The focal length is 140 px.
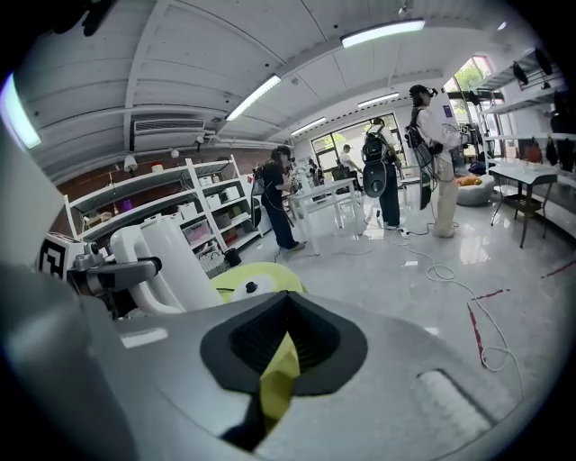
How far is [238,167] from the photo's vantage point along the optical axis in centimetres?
340.8

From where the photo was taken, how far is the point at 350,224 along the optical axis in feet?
6.991

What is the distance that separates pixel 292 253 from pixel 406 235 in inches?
57.56

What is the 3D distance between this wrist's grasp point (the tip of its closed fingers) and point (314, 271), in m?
1.358

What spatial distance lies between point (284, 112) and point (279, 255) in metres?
3.469

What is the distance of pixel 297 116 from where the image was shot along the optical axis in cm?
315.8

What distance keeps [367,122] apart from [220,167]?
4743 millimetres

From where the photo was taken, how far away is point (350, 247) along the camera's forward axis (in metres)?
1.546

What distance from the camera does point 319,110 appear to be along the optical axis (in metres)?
2.834

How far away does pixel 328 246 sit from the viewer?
176.2 cm

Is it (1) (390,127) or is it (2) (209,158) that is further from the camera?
(1) (390,127)

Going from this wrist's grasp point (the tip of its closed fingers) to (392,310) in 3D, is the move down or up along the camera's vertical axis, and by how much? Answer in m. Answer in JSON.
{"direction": "down", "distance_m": 0.482}

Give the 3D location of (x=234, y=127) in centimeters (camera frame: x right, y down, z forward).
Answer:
(-136.0, -250.4, 281.7)

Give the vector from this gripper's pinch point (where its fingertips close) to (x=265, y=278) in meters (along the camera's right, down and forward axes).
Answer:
(-0.063, 0.103, 0.292)

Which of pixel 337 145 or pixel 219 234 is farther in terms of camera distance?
pixel 337 145

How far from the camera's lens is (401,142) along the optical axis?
3.383 meters

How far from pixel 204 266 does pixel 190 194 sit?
153.3cm

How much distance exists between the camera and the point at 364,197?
3.334 metres

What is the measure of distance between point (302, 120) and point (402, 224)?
3.578 metres

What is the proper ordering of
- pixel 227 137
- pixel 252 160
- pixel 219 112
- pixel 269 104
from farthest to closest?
pixel 252 160
pixel 227 137
pixel 269 104
pixel 219 112

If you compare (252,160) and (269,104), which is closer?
(269,104)

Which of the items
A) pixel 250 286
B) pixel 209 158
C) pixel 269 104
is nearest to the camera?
pixel 250 286

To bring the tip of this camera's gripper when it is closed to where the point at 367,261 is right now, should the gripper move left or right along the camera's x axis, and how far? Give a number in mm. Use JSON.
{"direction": "right", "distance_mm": 777}

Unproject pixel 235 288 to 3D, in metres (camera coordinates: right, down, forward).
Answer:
(-0.175, 0.199, 0.407)

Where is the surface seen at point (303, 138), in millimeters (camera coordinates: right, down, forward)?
(551, -3343, 4541)

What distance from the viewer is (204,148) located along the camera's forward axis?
2.540 m

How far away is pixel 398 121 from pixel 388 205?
423.8cm
